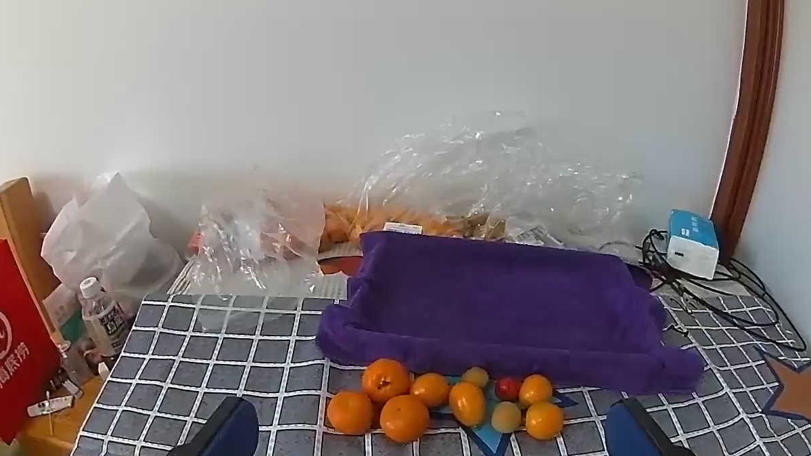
[request] How far away from the viewer does the big orange at pixel 404,418 sit?
[reply] 323 millimeters
[request] What's the distance to the bottle from the camera position?
[reply] 446 millimeters
[request] Does the big orange at pixel 404,418 stretch wider than 17 millimeters? Write 1 for yes and 0 for no.
[reply] 1
[request] How far apart, point to point, are the bottle at pixel 107,323 and the big orange at pixel 404,418?
[reply] 450 millimeters
